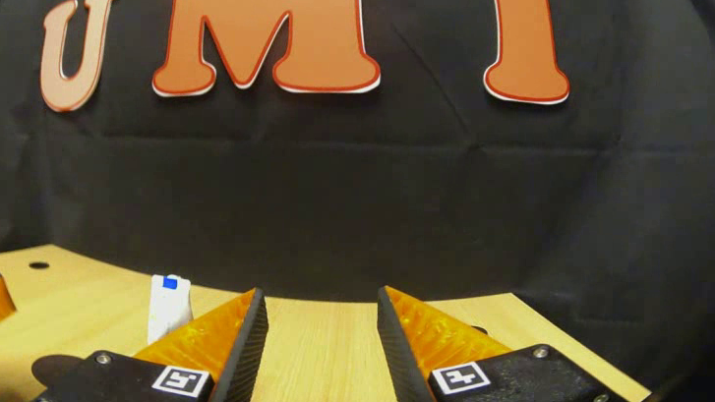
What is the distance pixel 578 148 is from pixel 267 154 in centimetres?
50.1

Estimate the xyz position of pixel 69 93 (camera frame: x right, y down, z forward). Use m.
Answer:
(-0.610, -0.235, 0.422)

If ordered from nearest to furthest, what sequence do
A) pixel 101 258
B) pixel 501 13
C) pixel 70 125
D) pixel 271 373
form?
pixel 271 373 → pixel 501 13 → pixel 70 125 → pixel 101 258

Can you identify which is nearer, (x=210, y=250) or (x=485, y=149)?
(x=485, y=149)

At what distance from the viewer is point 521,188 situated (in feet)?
1.46

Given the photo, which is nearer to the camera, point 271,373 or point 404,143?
point 271,373

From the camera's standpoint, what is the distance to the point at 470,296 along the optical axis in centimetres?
51.2

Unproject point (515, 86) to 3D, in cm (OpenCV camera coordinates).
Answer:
(23.8, -17.8, 39.1)

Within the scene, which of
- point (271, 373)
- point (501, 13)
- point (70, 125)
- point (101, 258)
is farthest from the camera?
point (101, 258)

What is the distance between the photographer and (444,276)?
1.637ft

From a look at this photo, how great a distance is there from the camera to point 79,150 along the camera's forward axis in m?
0.46

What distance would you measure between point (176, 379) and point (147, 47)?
1.913ft

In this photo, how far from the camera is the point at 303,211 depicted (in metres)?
0.48

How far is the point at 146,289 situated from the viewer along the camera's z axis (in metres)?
0.46

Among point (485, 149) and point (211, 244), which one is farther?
point (211, 244)

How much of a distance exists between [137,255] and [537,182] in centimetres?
74.0

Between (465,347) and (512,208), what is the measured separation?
0.41 meters

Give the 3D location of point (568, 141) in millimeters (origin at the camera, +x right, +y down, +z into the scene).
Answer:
(341, -91, 412)

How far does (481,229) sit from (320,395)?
35.0cm

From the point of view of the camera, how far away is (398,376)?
0.10 m

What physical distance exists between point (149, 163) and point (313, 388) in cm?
48.0

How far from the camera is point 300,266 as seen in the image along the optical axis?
50.1 centimetres

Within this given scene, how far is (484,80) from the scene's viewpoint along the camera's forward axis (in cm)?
39.4
